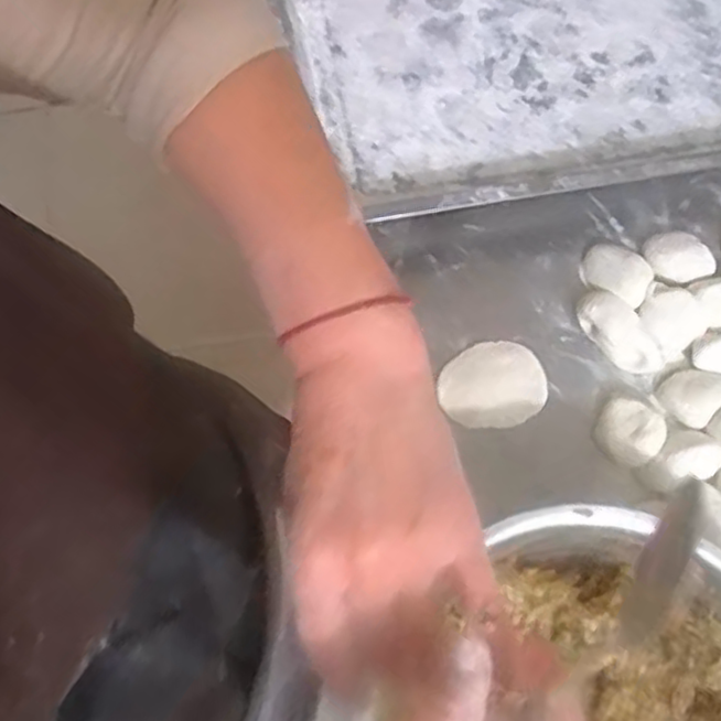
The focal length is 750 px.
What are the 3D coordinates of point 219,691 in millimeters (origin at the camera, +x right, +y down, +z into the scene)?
(-56, 132, 323)

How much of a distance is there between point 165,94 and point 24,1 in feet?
0.267

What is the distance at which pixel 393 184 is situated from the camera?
0.582 m

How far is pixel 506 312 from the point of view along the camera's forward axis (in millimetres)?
542

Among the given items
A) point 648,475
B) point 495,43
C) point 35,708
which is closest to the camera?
point 35,708

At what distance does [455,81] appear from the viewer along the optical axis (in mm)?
611

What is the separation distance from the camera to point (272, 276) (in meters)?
0.326

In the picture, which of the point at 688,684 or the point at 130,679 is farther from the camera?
the point at 688,684

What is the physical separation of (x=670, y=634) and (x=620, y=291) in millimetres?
227

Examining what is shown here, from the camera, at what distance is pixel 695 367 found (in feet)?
1.699

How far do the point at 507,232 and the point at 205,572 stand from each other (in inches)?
14.02

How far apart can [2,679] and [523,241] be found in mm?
451

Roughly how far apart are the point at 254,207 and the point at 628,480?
31.8 cm

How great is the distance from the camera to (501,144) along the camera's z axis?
58.6 cm

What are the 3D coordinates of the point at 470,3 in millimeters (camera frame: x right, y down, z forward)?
(98, -318, 636)

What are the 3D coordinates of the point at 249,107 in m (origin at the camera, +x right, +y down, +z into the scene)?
(-0.048, -0.112, 0.326)

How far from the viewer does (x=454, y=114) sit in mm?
600

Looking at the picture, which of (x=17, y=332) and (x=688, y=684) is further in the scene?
(x=688, y=684)

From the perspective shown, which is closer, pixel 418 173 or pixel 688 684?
pixel 688 684

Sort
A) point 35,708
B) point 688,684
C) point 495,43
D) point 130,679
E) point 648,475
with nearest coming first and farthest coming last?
1. point 35,708
2. point 130,679
3. point 688,684
4. point 648,475
5. point 495,43

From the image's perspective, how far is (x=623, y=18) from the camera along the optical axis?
63.5cm

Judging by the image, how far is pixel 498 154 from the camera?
0.585 metres

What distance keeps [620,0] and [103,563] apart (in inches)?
25.68
